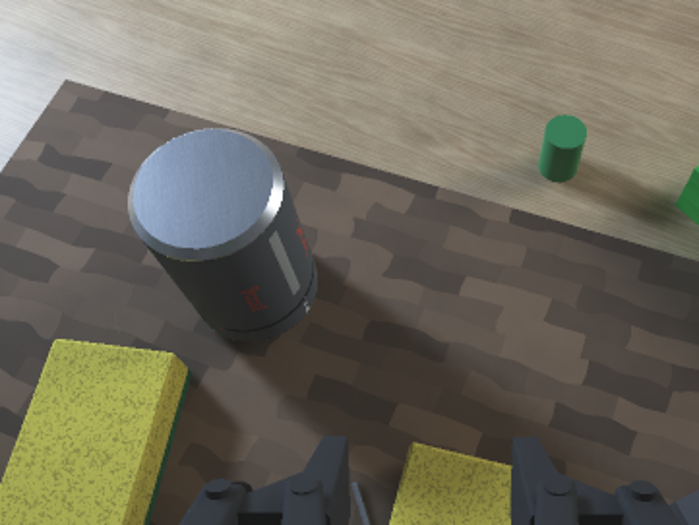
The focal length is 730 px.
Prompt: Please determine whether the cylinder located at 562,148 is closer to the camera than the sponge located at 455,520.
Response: no

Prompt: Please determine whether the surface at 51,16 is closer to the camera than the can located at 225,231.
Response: no

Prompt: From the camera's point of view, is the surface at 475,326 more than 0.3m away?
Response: yes

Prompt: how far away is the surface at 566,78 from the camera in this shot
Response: The surface at 566,78 sits about 503mm away.

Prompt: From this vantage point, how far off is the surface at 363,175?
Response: 483mm.

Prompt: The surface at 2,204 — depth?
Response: I'd say 504mm.

